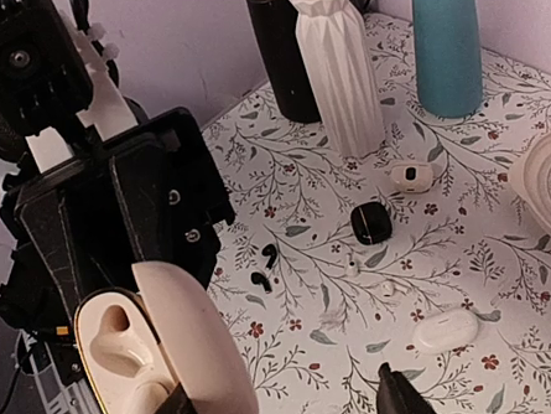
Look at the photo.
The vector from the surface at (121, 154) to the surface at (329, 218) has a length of 39 cm.
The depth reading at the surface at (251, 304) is 49 cm.
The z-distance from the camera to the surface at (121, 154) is 16 cm.
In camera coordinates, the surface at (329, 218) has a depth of 52 cm.
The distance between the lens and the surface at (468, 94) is 52 cm.
